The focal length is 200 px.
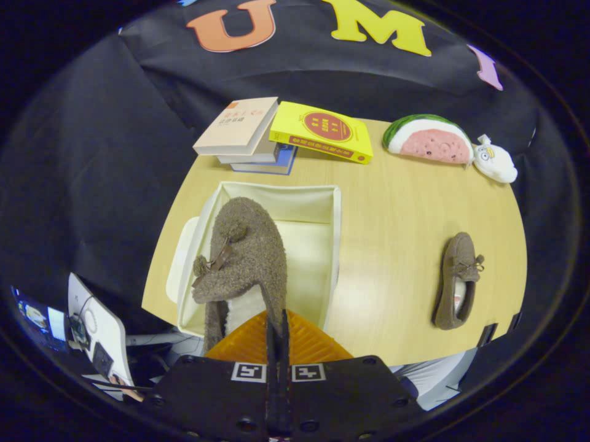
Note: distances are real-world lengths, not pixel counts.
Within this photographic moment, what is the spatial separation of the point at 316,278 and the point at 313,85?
720 millimetres

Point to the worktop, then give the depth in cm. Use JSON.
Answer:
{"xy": [396, 202], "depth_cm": 42.5}

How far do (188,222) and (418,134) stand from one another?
2.153 ft

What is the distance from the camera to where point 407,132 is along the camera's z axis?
16.04 inches

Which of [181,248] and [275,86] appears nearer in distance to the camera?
[181,248]

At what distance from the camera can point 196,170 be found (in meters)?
0.542

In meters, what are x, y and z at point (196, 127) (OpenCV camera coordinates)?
(-0.471, -0.528, 0.779)

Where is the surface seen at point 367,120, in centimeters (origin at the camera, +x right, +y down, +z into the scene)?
(25.8, -40.7, 57.6)

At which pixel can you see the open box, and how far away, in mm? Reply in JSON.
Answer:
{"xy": [334, 245], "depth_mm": 233}

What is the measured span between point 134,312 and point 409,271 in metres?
1.155

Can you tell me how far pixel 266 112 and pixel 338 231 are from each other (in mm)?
441

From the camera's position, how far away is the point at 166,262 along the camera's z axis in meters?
0.407

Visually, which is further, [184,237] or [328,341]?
[184,237]

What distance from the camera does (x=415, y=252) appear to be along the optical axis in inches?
14.41

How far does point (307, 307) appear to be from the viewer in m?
0.328

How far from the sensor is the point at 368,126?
55.9 centimetres

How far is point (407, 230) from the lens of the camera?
1.283ft

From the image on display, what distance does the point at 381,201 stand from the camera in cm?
42.9

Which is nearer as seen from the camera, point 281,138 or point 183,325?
point 183,325
